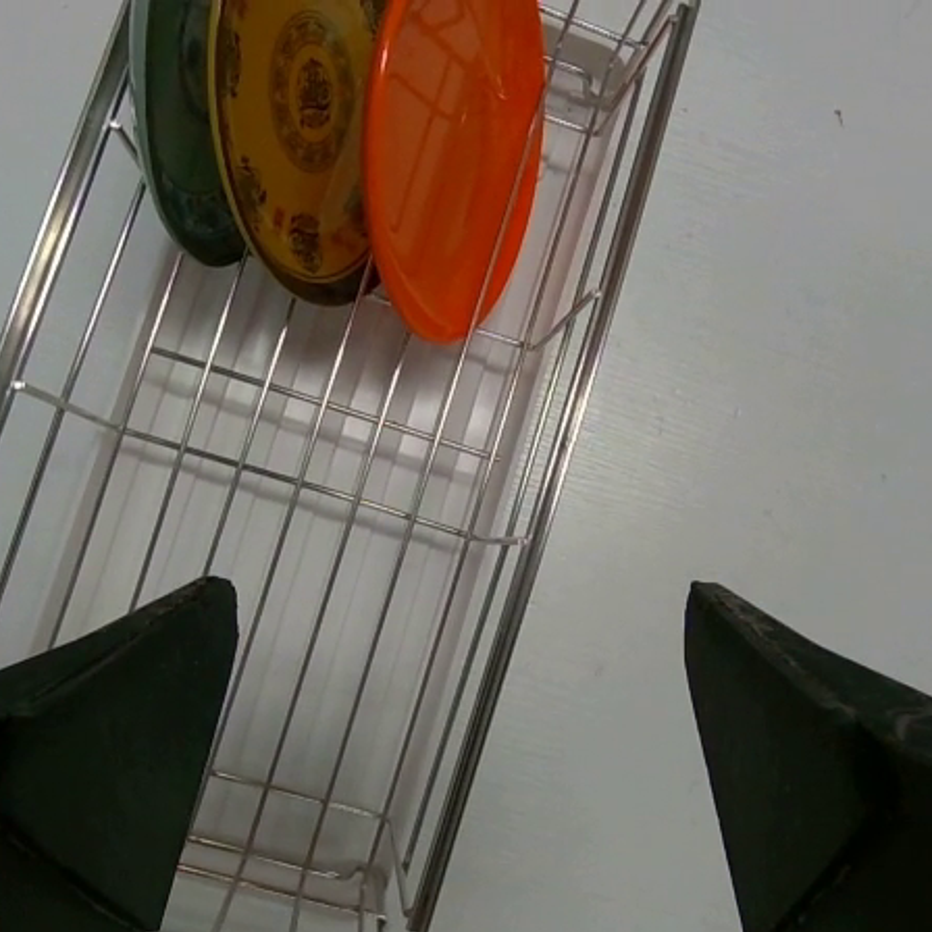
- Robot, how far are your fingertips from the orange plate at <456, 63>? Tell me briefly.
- Looks like 24.6 centimeters.
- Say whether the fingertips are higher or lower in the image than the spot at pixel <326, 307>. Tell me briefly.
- In the image, the fingertips appear lower than the spot at pixel <326, 307>.
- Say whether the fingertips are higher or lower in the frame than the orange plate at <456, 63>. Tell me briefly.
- The fingertips are lower in the frame.
